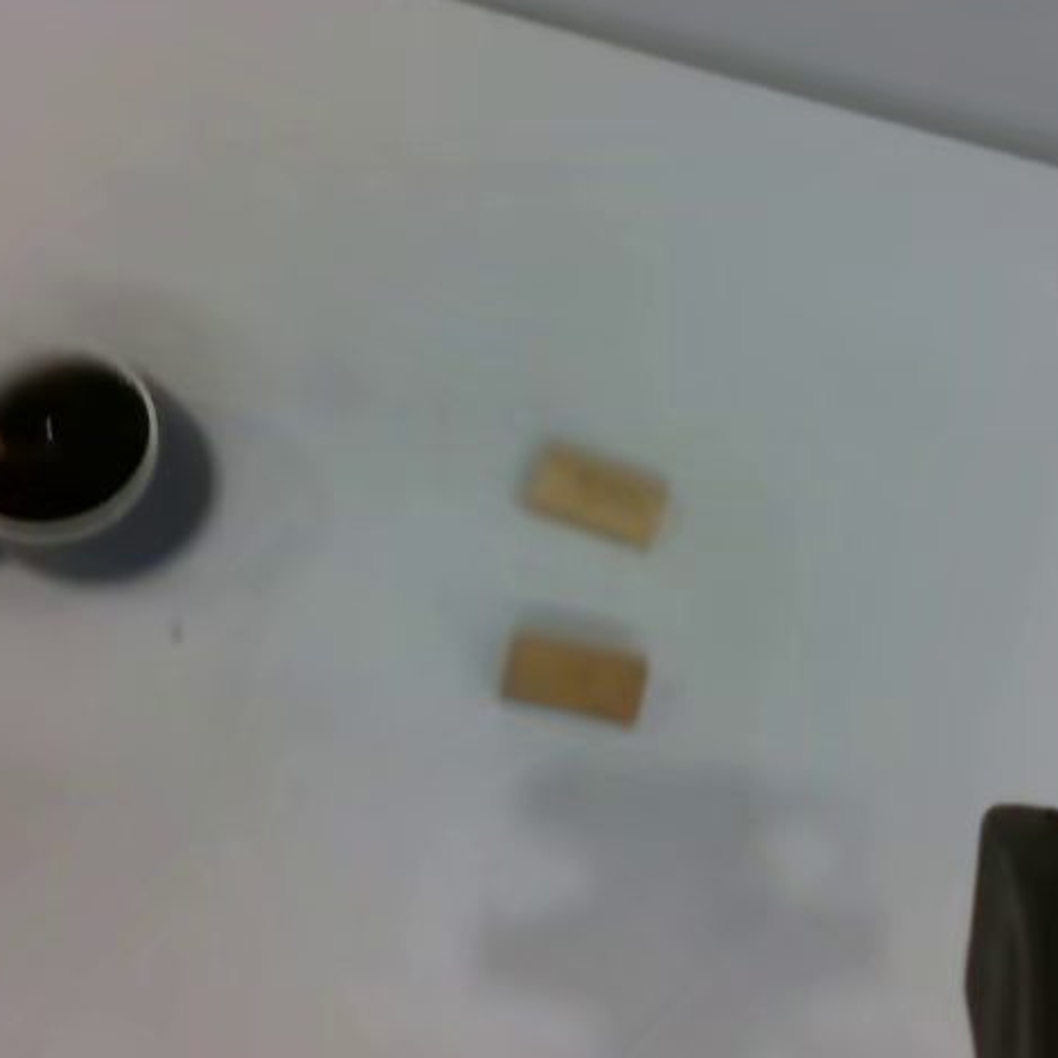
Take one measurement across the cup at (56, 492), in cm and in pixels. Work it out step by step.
Actual size ≈ 9.1 cm
Opposite edges: (53, 355), (59, 576)
Size in the image = √((59 − 53)² + (576 − 355)²) = 221 px
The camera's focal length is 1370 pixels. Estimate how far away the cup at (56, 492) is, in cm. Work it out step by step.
Distance = focal length × actual size / size in the image = 1370 × 9.1 / 221 = 56.4 cm
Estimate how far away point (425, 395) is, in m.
0.646
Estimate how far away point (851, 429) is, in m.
0.672
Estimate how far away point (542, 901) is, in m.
0.602
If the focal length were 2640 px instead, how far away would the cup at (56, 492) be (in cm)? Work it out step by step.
Distance = focal length × actual size / size in the image = 2640 × 9.1 / 221 = 108.7 cm
